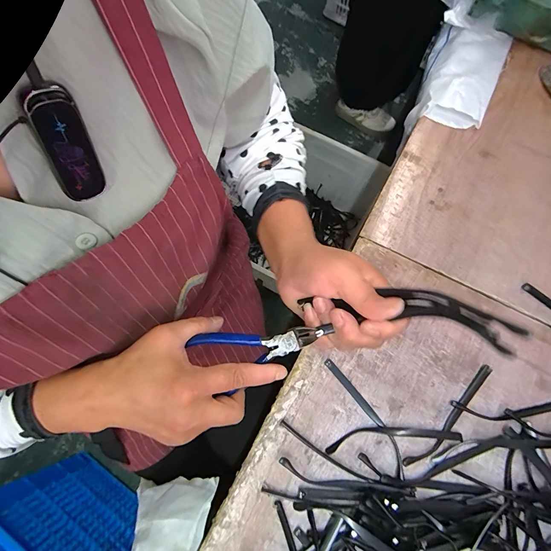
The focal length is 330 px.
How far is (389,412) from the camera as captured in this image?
1.139 ft

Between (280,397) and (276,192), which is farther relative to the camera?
(280,397)

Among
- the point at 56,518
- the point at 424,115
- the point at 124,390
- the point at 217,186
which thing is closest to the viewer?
the point at 124,390

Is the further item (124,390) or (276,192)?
(276,192)

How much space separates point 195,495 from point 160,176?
0.36m

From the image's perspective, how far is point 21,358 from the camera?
0.21 metres

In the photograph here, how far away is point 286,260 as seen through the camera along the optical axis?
27.8cm

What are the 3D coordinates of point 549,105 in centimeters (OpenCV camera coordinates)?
(38.0, -23.6, 45.0)

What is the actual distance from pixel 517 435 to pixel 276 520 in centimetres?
25.9

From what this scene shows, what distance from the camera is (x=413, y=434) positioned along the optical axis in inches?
13.32

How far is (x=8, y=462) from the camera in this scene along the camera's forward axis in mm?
1062

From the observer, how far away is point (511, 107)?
1.484 feet

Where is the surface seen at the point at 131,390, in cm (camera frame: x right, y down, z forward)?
(-10.5, 8.4, 23.7)

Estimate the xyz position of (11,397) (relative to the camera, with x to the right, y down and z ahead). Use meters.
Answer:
(-0.205, 0.095, 0.254)

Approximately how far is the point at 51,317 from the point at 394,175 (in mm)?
399

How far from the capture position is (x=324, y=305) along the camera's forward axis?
0.26 meters

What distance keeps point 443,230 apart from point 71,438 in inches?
48.63

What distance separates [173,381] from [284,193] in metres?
0.19

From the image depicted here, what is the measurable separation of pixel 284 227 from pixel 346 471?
0.26 meters

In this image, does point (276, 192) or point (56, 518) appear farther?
point (56, 518)

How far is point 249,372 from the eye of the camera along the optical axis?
0.26m

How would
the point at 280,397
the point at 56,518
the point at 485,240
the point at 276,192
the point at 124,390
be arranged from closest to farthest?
the point at 124,390 → the point at 276,192 → the point at 280,397 → the point at 485,240 → the point at 56,518

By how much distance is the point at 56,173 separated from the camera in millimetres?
188
